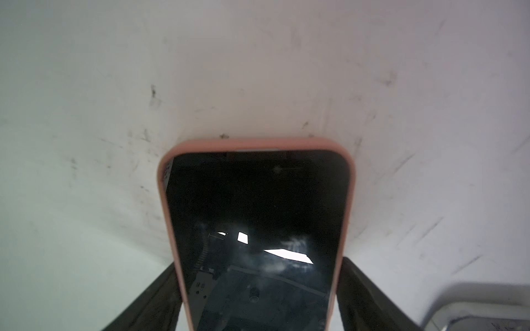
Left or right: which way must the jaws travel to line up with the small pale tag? left
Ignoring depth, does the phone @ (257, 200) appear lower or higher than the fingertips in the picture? higher
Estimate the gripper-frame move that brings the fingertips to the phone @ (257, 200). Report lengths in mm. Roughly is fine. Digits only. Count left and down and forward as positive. (+2, -44, -4)
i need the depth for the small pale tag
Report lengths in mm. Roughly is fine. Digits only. 67
